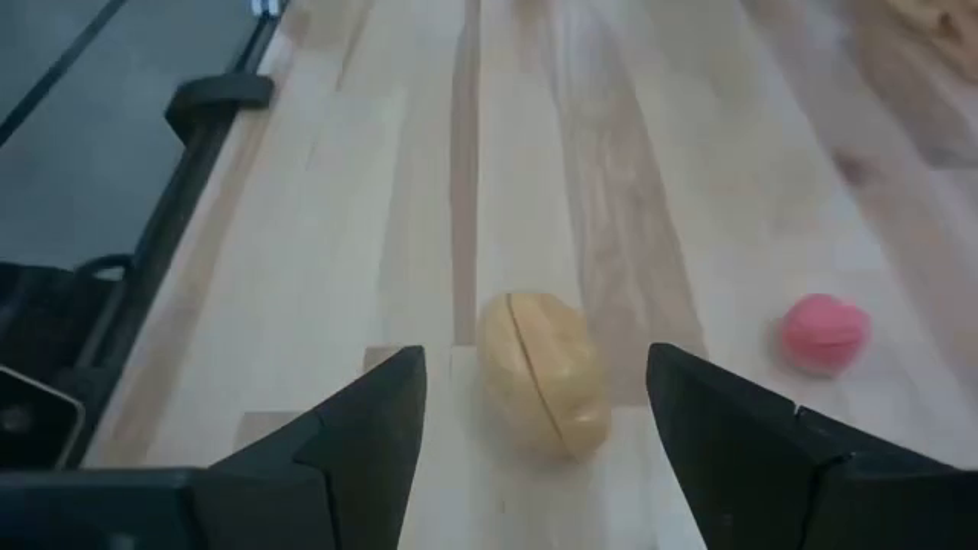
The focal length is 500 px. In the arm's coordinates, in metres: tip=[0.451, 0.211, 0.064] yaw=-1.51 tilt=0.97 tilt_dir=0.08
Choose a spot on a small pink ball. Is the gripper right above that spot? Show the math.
Small pink ball: pixel (822, 329)
Going straight down, the gripper lands at: (528, 444)
Offset right in the image ~ 0.107 m
Offset up in the image ~ 0.039 m
Image right, in the arm's axes = (cos(yaw), sin(yaw)) = (cos(-1.51), sin(-1.51)) = (0.061, -0.998)
Image up, in the arm's axes = (-sin(yaw), cos(yaw)) = (0.998, 0.061)
Move = offset right * image right + offset up * image up = 0.107 * (0.061, -0.998) + 0.039 * (0.998, 0.061) = (0.045, -0.104) m
Target = tip + move = (0.451, 0.211) + (0.045, -0.104) = (0.496, 0.107) m
Length of the move = sqrt(0.045**2 + (-0.104)**2) = 0.113 m
Lined up (within 0.02 m)? 0.113 >= 0.02, so no
